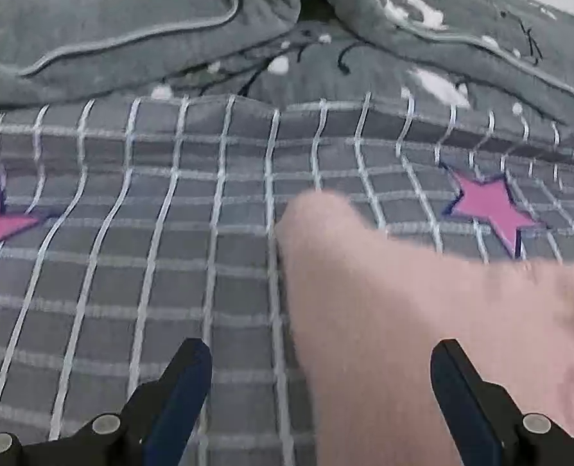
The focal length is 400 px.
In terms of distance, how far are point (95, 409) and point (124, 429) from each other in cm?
13.3

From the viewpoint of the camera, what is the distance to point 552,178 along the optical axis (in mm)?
377

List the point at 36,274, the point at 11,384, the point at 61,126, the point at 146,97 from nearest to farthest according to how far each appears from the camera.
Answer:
the point at 11,384 → the point at 36,274 → the point at 61,126 → the point at 146,97

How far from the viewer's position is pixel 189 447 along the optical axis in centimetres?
16.8

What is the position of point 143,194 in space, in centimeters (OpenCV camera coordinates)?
(-12.2, -3.3, 31.9)

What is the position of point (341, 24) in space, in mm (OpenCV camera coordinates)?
(51, -211, 357)

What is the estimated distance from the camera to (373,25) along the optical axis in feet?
1.13

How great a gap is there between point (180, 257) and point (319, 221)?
9.8cm

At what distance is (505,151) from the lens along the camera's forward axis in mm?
359

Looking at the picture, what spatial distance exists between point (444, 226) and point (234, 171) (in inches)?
7.31

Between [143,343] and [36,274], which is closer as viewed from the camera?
[143,343]

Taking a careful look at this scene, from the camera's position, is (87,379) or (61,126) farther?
(61,126)

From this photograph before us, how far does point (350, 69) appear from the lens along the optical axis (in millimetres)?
340

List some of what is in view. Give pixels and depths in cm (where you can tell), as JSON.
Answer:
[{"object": "small pale pink garment", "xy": [424, 348]}, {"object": "rumpled grey blanket", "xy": [230, 17], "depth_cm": 32.9}, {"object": "grey checked bedspread", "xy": [134, 286], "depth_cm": 23.9}]

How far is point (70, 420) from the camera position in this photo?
16.8cm

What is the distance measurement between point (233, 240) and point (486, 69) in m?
0.32

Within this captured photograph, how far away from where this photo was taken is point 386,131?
0.35m

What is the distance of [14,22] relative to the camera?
0.31 metres
